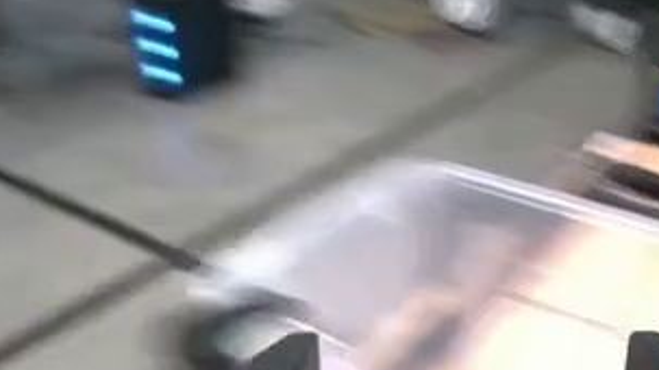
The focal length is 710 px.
Order the spot at (x=11, y=136) and the spot at (x=290, y=42) by distance to the camera: which is closest?
spot at (x=11, y=136)
Give me the depth of the spot at (x=340, y=94). In m, please. Number only.
3.41
I want to know how far the spot at (x=233, y=173) is from the spot at (x=257, y=94). In m, please. Number only.
0.84
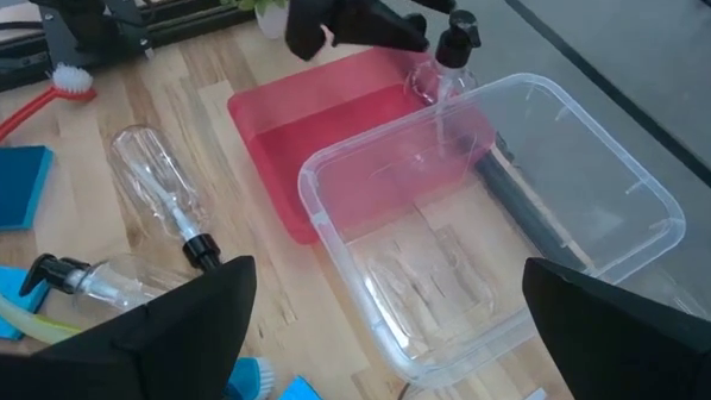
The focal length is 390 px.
Order the spot at (x=592, y=99) and the spot at (x=13, y=189) by distance to the camera: which is closest?
spot at (x=13, y=189)
Give me the depth of the spot at (x=133, y=247). In m, please. Number only.
0.42
I want to know how far the spot at (x=133, y=247) is from the spot at (x=32, y=62). In m, please. Number only.
0.33
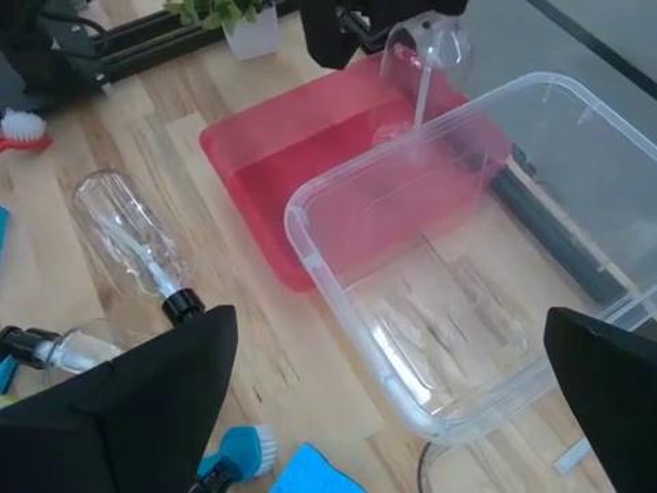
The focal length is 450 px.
Order the spot at (x=653, y=447) and the spot at (x=334, y=123) by distance to the camera: which is closest?
spot at (x=653, y=447)
Give me the depth of the spot at (x=56, y=334). In m, please. Number only.
0.39
I want to know how far the spot at (x=56, y=334) is from the spot at (x=348, y=45). In m, please. Number only.
0.34
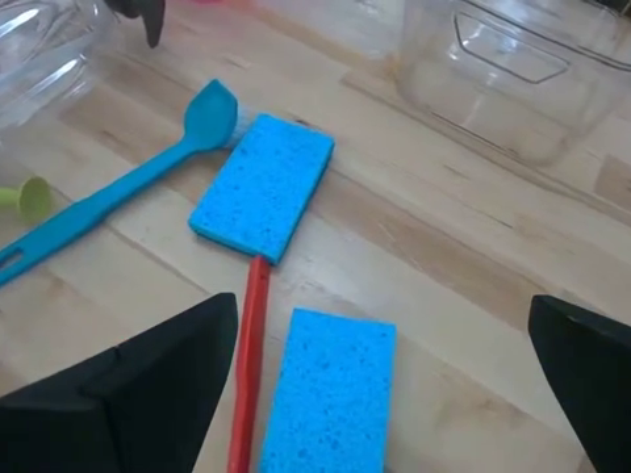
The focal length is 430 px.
Order the spot at (x=568, y=371) and the spot at (x=509, y=273) by distance to the camera: which is closest?
spot at (x=568, y=371)
Give me the depth of the spot at (x=512, y=252). In m, please. Number only.
0.30
I want to know how far the spot at (x=62, y=273) is from the spot at (x=533, y=272). In m, please. Number only.
0.34
